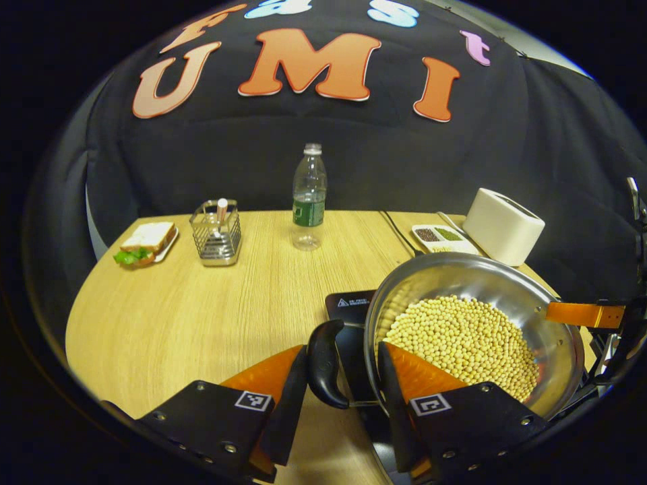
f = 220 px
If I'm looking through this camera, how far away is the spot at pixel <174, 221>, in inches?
Roughly 20.1in.

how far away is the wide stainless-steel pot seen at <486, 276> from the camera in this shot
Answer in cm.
Depth: 22.7cm.

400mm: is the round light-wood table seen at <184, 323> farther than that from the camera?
No

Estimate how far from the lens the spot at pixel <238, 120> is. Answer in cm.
Roughly 49.5cm.

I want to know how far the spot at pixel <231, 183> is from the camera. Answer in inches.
Looks like 24.3in.

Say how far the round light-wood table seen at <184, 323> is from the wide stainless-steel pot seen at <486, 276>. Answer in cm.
It's about 44.0cm.

